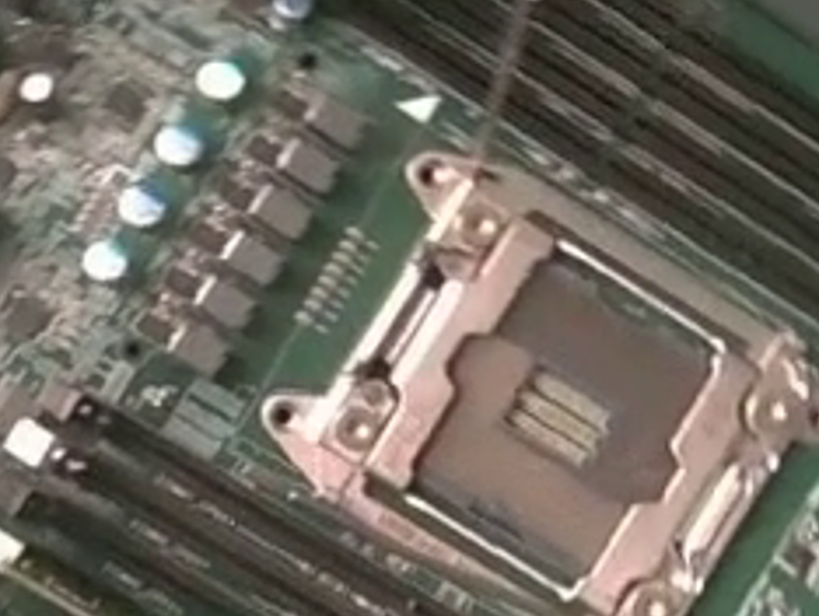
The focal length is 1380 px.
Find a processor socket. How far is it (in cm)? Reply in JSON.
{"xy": [558, 421], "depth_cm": 27.6}
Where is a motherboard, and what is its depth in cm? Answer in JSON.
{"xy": [369, 390], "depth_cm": 27.3}
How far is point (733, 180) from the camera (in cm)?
27.5
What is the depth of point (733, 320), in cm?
27.8
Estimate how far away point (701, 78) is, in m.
0.275
